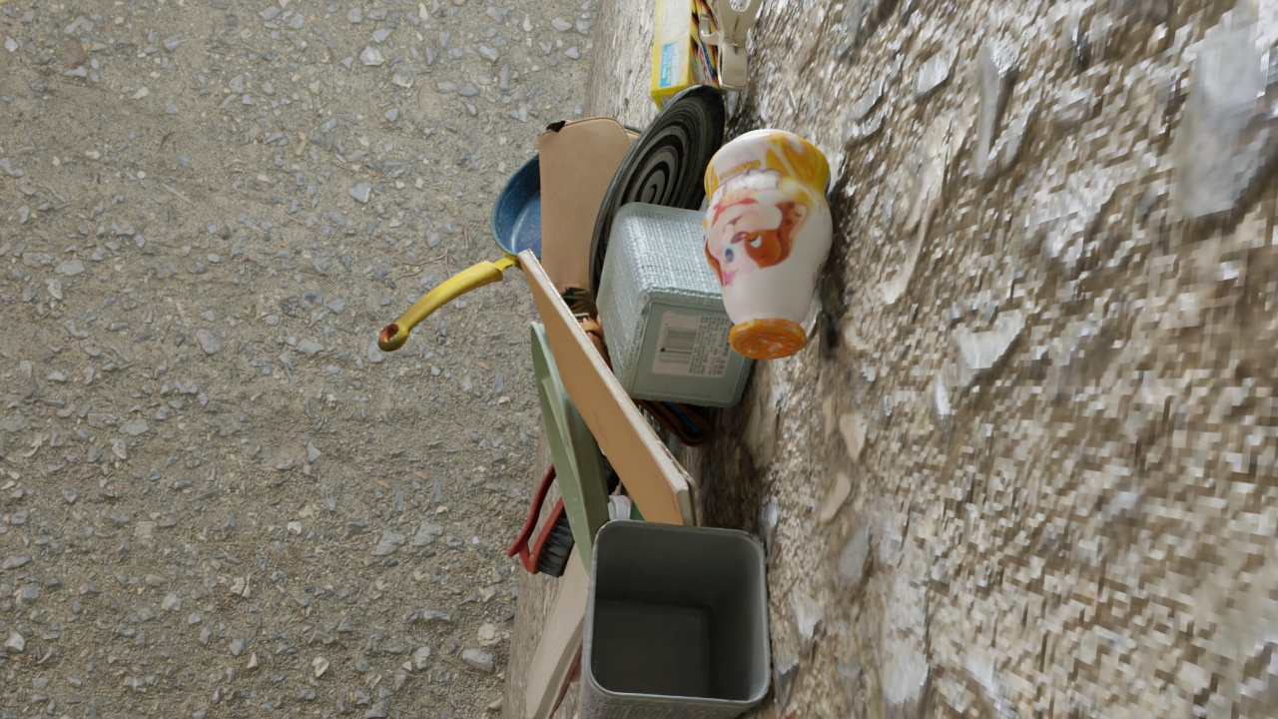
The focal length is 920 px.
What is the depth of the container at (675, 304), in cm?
57.9
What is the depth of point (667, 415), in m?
0.659
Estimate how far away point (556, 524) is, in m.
0.935
